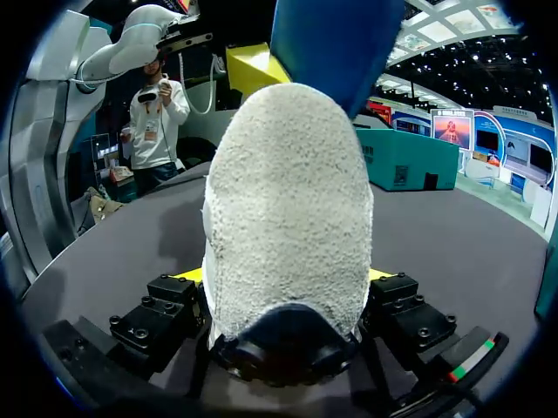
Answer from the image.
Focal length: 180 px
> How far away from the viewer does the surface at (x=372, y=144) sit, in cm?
41.9
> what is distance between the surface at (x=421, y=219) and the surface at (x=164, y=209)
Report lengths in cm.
45.9
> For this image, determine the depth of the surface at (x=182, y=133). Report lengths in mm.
2313
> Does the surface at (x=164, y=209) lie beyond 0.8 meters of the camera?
No
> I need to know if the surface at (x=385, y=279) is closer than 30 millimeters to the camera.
No
